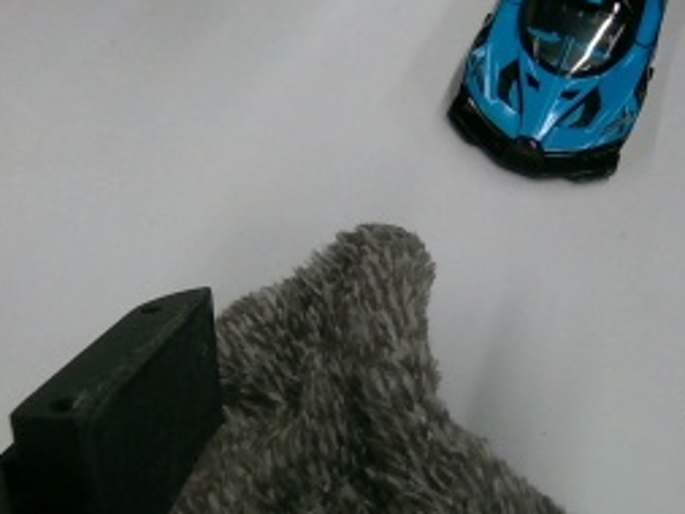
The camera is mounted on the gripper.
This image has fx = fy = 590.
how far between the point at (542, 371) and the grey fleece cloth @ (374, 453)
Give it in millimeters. Around 96 millimeters.
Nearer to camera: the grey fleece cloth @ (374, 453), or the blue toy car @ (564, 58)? The nearer one is the grey fleece cloth.
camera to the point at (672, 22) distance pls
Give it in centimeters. 25.8 centimeters from the camera.
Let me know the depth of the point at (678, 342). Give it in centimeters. That's 18.3 centimeters.
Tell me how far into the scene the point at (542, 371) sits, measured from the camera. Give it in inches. Approximately 7.1 inches.
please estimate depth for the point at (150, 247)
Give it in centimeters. It's 20.8 centimeters away.
